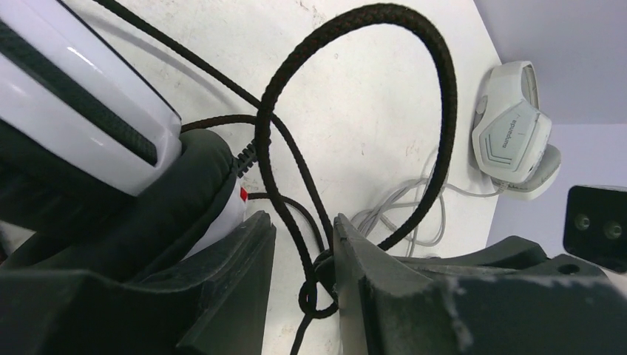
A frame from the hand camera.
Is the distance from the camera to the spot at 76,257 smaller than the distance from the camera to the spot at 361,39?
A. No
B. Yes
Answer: B
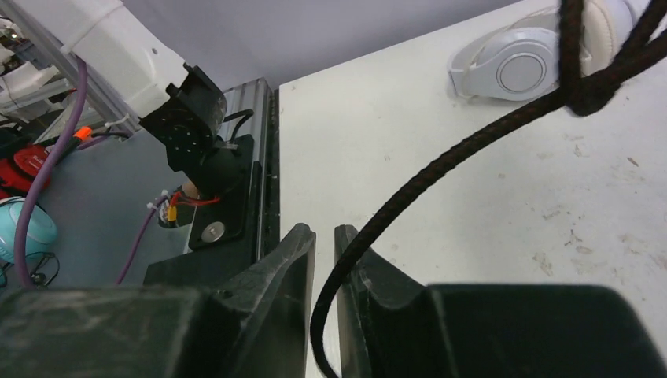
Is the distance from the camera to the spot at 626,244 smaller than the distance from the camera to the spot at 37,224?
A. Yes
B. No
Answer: A
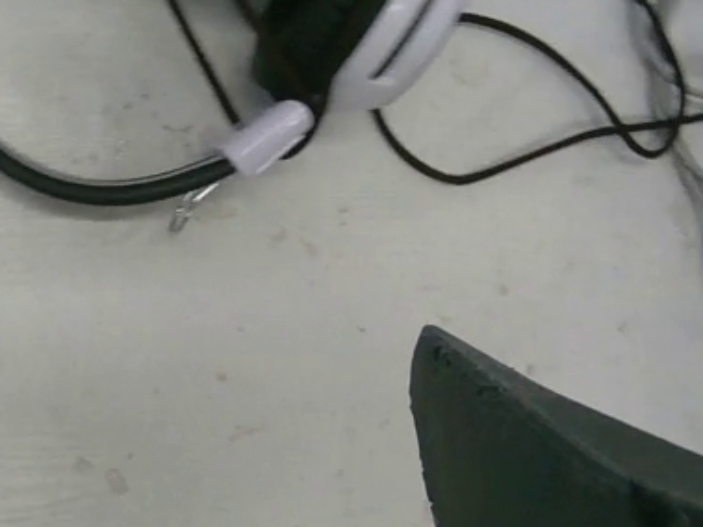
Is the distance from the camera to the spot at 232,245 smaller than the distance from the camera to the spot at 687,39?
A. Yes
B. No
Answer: A
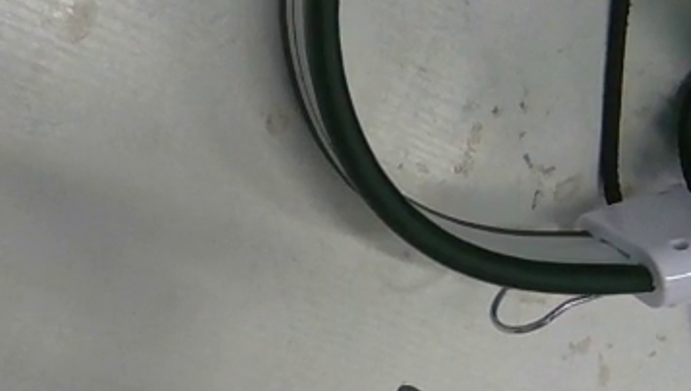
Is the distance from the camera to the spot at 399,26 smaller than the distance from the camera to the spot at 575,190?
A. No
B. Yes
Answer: B
